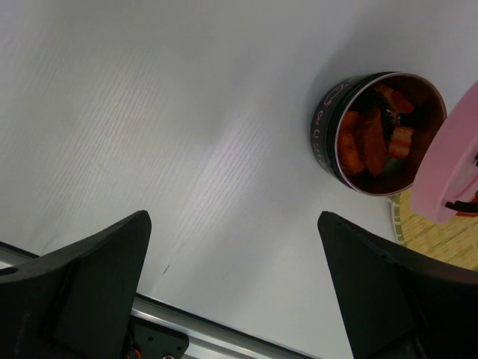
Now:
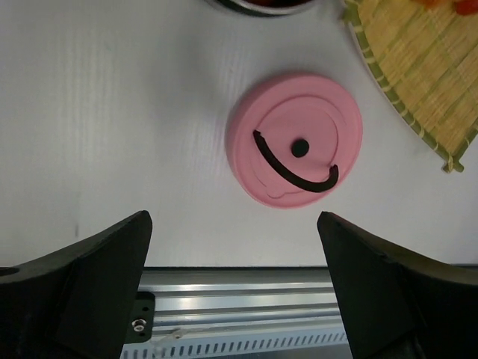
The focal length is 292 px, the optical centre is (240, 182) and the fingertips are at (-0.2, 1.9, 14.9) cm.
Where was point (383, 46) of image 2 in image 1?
[412, 236]
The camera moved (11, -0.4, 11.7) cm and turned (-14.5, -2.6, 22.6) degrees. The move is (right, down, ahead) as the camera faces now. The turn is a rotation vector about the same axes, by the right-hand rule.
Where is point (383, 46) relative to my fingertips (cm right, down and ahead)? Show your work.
Same point in image 1: (412, 236)
Lens distortion: small
Corrected for the turn = (412, 236) rotated by (14.5, 2.6, -22.6) degrees = (426, 88)
Shift in x = 426 − 383 = 43 px
Pixels from centre = 426 − 240 = 186 px
Depth = (focal length × move right − pixels from centre × move ahead) / shift = (292 × 11 − 186 × 11.7) / 43 = (3212 − 2176.2) / 43 = 1035.8 / 43 = 24.1 cm
Right of the camera ≈ 11.9 cm
Down from the camera ≈ -11.3 cm
From the fingertips = (right, down, depth) − fingertips = (11.9, -11.3, 24.1) − (-0.2, 1.9, 14.9) = (12.1, -13.2, 9.2) cm
Is that point where the fingertips would close? no
